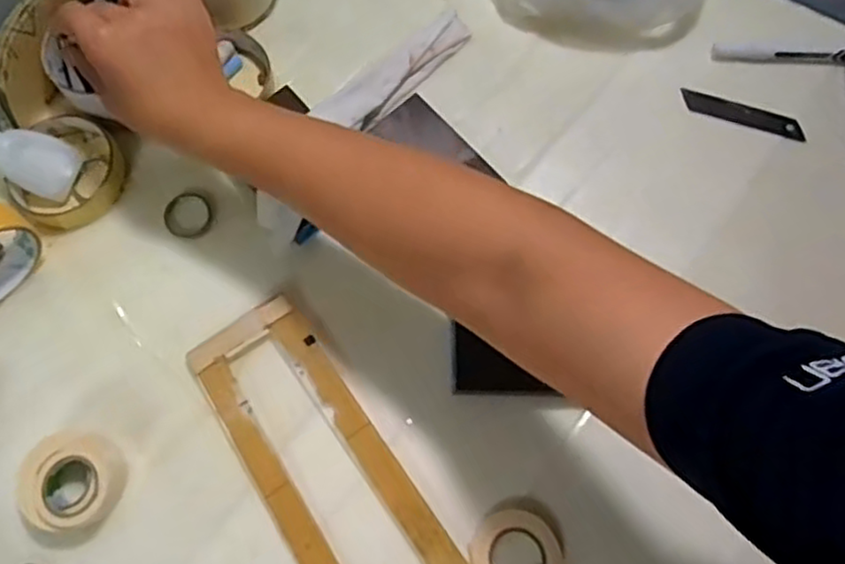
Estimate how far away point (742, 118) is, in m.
0.531
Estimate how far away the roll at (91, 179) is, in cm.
51.8
